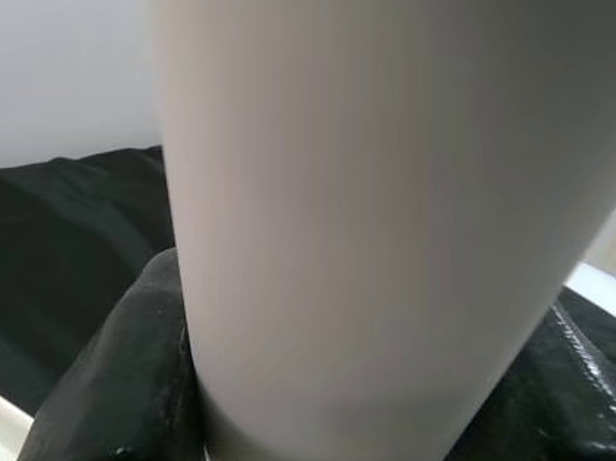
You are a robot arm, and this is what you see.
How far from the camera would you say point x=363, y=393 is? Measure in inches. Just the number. 2
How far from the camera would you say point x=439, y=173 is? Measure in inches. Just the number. 2
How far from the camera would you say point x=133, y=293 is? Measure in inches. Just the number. 3
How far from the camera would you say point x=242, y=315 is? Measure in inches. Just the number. 2
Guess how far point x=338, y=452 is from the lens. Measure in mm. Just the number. 64
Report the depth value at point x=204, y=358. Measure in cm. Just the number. 6
